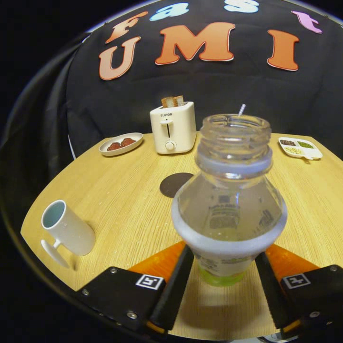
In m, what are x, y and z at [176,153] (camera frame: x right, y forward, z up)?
(0.014, 0.492, 0.064)

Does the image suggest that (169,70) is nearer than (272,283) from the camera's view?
No

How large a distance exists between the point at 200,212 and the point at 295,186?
316 millimetres

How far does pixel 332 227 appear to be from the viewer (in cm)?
14.8

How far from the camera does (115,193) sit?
363mm

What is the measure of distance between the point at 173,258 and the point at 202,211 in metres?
0.06

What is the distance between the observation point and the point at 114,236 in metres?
0.25

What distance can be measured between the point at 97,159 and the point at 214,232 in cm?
60.1

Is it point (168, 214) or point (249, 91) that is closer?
point (168, 214)

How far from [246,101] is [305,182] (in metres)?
0.48

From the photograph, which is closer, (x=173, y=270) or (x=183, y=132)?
(x=173, y=270)

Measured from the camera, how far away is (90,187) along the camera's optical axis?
410 mm

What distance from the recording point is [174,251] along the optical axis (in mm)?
119

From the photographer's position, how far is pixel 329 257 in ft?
0.35

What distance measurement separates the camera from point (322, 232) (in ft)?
0.49

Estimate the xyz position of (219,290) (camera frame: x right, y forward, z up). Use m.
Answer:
(0.043, 0.137, -0.175)

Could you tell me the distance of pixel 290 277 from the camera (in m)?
0.05
